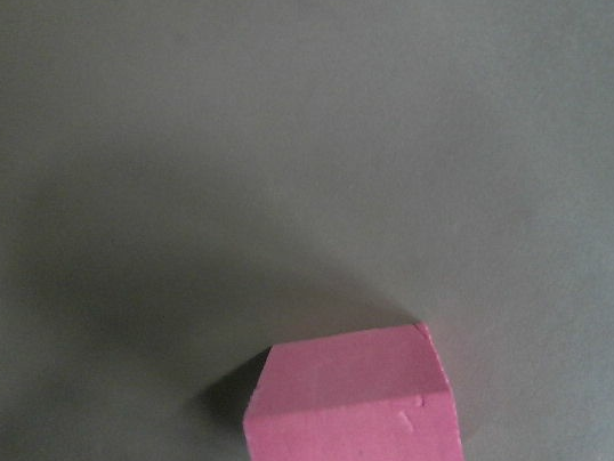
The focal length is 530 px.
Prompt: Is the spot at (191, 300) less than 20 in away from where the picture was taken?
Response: Yep.

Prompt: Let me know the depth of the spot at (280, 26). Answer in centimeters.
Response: 19.4 cm.

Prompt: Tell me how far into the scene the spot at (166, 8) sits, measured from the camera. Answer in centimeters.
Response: About 19.6 cm.

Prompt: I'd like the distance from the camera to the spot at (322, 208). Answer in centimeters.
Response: Looks like 20.2 cm.

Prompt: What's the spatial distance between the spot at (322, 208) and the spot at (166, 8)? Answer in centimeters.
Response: Estimated: 9.3 cm.

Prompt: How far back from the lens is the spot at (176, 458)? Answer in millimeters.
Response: 223 mm.

